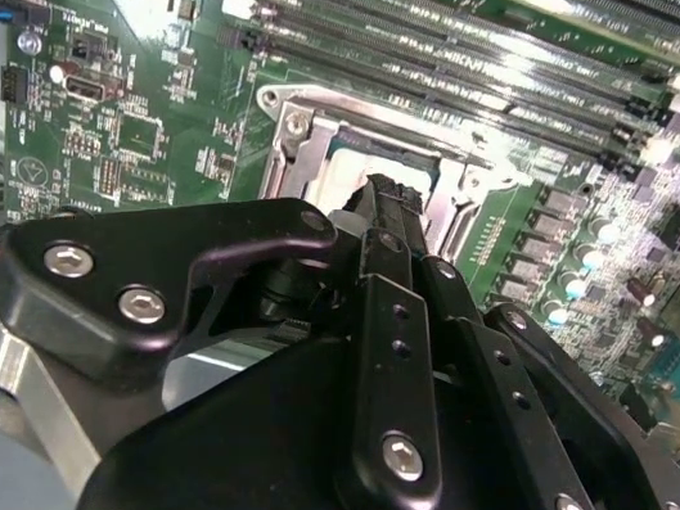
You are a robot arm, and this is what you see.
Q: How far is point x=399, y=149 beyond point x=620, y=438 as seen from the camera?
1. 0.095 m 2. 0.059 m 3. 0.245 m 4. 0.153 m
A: 1. 0.095 m
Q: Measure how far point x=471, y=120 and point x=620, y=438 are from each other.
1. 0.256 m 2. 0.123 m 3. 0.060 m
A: 2. 0.123 m
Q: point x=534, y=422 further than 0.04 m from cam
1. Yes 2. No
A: 1. Yes
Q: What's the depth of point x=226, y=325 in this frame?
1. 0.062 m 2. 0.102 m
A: 2. 0.102 m
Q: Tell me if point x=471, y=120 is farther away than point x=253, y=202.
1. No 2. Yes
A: 2. Yes
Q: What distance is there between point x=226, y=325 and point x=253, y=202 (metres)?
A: 0.026 m
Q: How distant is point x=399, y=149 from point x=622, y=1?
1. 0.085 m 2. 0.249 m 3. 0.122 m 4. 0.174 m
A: 1. 0.085 m
